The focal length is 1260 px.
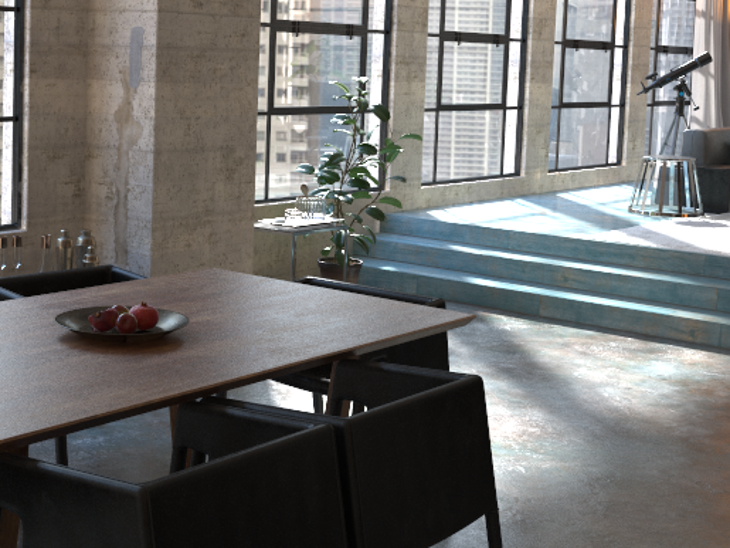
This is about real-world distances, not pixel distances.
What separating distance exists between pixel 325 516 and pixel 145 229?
4.24 m

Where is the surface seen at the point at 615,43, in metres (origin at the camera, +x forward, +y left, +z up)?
(13.38, -2.63, 2.43)

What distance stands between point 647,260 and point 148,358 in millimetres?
5711

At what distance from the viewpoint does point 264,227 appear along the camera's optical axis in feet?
26.6

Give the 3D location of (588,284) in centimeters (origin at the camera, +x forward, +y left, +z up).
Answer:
(872, -150, -6)

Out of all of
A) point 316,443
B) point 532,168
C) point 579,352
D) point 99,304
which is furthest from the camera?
point 532,168

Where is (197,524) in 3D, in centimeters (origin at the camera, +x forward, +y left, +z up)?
(283, 37, -56)

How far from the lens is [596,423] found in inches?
240

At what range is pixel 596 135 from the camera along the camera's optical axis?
1326 centimetres

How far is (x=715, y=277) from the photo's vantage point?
8582 mm

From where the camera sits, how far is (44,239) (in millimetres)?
6649

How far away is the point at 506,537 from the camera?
181 inches

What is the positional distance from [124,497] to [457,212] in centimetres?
780

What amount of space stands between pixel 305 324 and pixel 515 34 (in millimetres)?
7826

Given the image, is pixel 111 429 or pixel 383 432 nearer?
pixel 383 432

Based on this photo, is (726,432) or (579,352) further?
(579,352)

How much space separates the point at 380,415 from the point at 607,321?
5108 mm

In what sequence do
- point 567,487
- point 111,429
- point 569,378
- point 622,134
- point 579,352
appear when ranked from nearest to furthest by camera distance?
point 567,487, point 111,429, point 569,378, point 579,352, point 622,134

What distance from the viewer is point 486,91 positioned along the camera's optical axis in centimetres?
1133

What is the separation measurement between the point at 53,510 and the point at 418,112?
778 centimetres

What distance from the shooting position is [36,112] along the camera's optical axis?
705 centimetres

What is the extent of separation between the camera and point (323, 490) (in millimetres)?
3207
